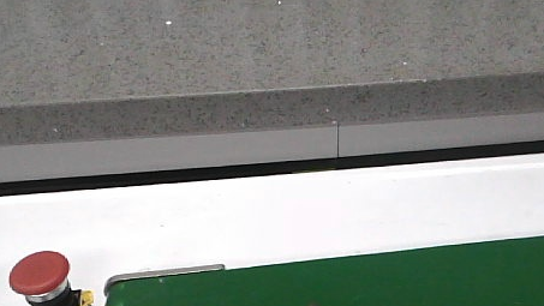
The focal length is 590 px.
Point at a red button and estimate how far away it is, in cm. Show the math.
Position in the image: (40, 274)
Edge pixels: (11, 273), (67, 273)
Size in pixels = 67 - 11 = 56 px
True size ≈ 3.6 cm
Depth = focal length * true size / size in pixels = 590 * 3.6 / 56 = 37.9 cm
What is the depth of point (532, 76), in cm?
52.8
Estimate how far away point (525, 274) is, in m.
0.385
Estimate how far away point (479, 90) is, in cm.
53.4
